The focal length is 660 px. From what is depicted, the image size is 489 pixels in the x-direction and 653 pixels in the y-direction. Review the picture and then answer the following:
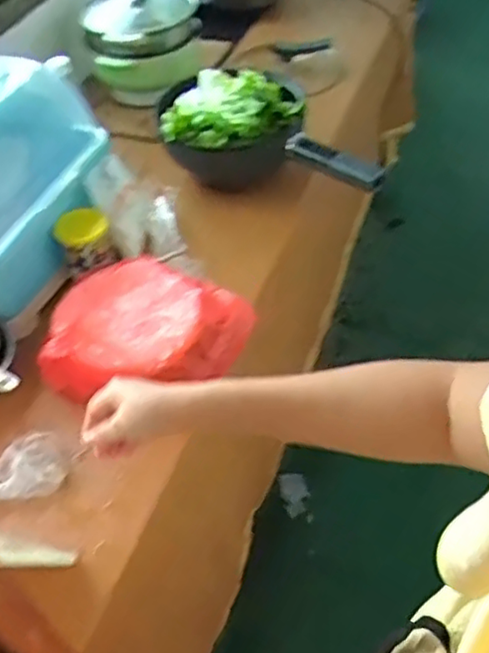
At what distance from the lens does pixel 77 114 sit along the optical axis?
1.048 metres

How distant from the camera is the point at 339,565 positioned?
1.648 m

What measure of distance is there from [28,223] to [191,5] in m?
0.677

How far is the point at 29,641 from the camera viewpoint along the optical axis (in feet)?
1.135

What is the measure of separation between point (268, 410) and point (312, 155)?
700 mm

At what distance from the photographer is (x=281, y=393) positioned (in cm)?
52.2

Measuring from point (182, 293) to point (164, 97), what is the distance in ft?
1.801

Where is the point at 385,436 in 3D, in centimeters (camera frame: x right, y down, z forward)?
(10.7, 8.4, 49.8)

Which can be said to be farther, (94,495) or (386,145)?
(386,145)

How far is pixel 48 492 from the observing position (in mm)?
808

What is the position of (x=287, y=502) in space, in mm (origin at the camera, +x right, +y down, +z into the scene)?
(108, 438, 1628)

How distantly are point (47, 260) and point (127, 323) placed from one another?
0.188m

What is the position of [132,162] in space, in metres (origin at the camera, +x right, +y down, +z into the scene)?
(-0.219, -0.319, 1.297)

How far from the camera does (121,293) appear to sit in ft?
3.105

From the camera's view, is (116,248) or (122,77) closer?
(116,248)

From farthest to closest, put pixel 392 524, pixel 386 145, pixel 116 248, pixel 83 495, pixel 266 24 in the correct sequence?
pixel 386 145 > pixel 266 24 > pixel 392 524 > pixel 116 248 > pixel 83 495

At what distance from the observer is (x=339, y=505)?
1.608m

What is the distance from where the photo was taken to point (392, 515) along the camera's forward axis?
5.247 feet

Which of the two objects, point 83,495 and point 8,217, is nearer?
point 83,495

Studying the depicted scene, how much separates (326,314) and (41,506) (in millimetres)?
1119

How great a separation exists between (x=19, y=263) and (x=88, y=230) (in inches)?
4.64

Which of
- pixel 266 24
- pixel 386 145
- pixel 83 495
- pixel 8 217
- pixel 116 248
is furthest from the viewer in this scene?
pixel 386 145

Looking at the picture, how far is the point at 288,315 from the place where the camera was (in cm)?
167.6
